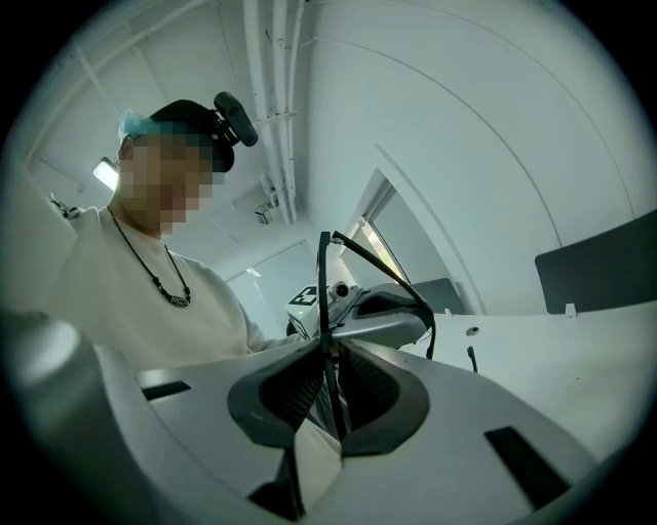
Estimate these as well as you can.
Query: Between pixel (376, 319) and pixel (204, 224), which is nearer the lens?
Result: Pixel (376, 319) is nearer.
Query: Can you measure pixel (466, 333) to pixel (287, 146)? A rough figure will do.
Result: 7ft
Query: Checking: how far is pixel (310, 237) from my camera right now? A rough figure will do.
Result: 9ft, roughly.
Query: Ranking pixel (342, 175) and pixel (466, 333) by distance from the camera, which comes out farther?
Result: Pixel (342, 175) is further.
Query: If I'm looking through this camera, how far away is pixel (287, 146)? A rough figure will do.
Result: Close to 5ft.
Query: How far away does pixel (269, 236) sit from the point where this was shot? A rough figure will do.
Result: About 9ft.
